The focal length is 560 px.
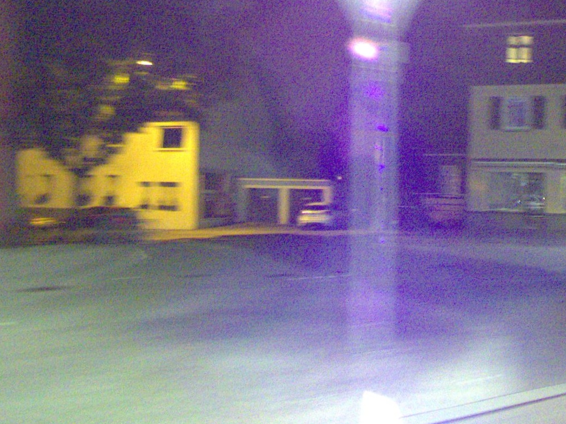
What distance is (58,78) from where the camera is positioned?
25.3m

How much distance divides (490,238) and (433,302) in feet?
38.9

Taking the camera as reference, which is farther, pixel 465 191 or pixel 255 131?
pixel 255 131

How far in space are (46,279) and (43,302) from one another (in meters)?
2.17

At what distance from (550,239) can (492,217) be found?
7851 mm

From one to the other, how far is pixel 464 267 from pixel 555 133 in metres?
16.3

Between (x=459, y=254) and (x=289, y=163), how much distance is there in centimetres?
5224

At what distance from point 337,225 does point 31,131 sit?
14926 mm

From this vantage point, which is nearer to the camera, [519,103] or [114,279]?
[114,279]

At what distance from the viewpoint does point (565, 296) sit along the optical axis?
7958 mm

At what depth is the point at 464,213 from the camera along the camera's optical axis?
2603 cm

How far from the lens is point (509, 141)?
82.5ft

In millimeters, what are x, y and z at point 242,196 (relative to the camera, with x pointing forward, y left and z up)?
(36728, 2442, 963)

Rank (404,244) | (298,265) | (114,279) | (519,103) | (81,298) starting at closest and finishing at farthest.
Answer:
(81,298)
(114,279)
(298,265)
(404,244)
(519,103)

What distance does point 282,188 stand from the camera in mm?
35569

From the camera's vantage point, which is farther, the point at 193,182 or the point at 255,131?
the point at 255,131

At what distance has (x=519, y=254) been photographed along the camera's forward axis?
13.9 metres

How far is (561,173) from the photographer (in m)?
24.2

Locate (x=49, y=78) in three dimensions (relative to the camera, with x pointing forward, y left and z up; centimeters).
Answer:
(2568, 967, 546)

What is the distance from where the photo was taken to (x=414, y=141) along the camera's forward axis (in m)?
36.8

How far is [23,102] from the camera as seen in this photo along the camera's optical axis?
24.3m

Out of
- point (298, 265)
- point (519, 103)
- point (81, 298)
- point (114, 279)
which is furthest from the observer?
point (519, 103)

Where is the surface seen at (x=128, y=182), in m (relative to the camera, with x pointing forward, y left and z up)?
(34.08, 8.61, 1.63)
